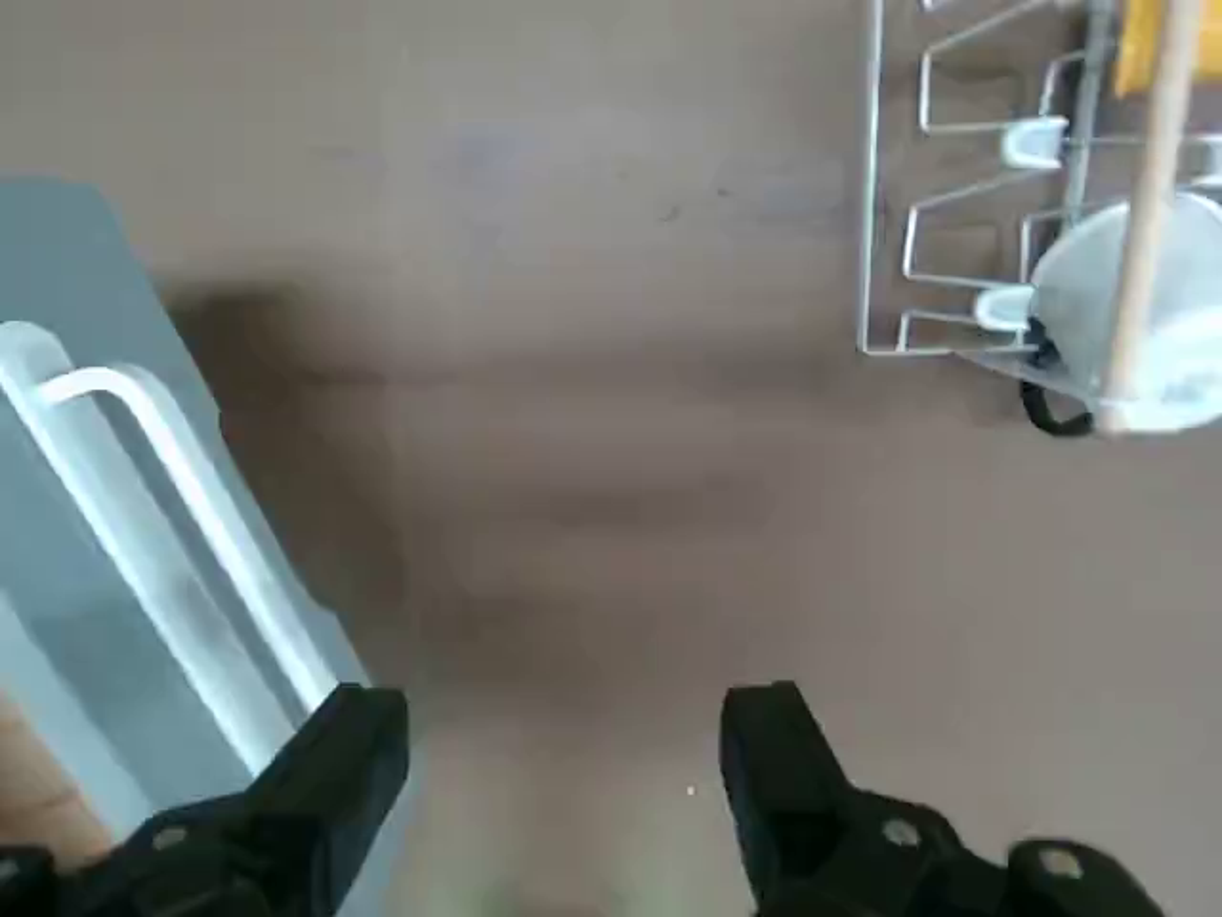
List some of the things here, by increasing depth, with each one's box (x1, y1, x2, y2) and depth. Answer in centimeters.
- wooden stick: [1098, 0, 1205, 434], 30.4 cm
- white wire dish rack: [857, 0, 1222, 436], 34.3 cm

